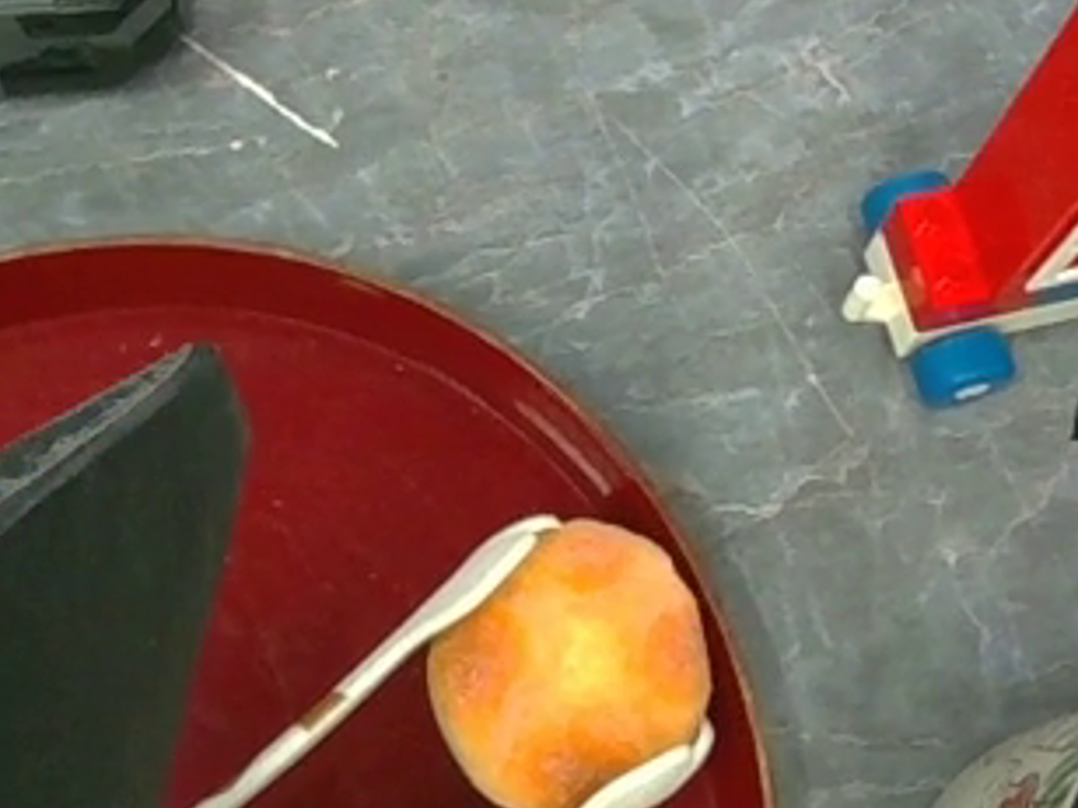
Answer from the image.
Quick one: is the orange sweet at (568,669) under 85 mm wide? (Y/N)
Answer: Y
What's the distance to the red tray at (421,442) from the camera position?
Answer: about 39.5 cm
